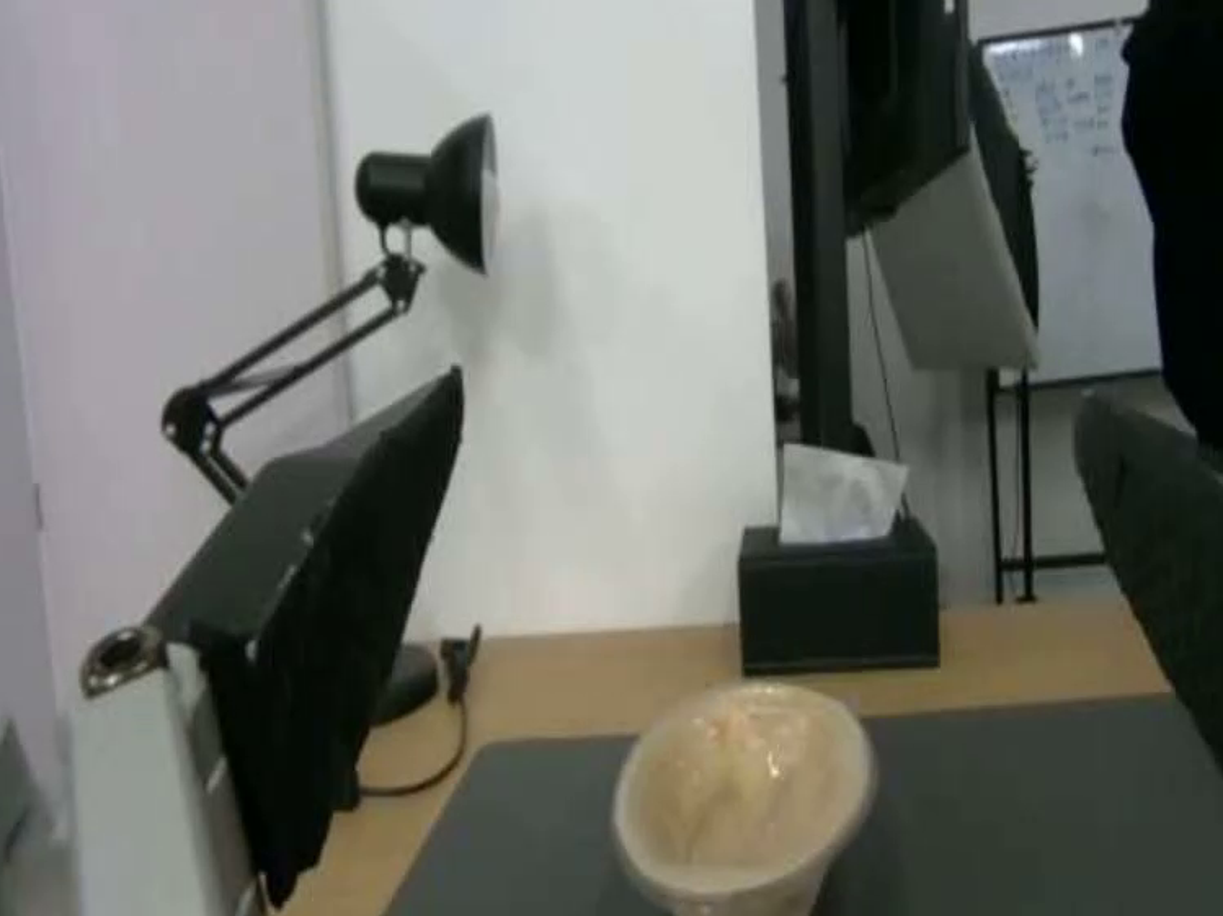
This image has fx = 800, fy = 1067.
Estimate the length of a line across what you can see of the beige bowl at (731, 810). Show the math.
Real size ≈ 14.4 cm
Edges: (614, 810), (867, 810)
Size in the image = 867 - 614 = 253 px
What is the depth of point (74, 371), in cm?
98.5
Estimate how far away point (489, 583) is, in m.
0.989
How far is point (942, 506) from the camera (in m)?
3.141
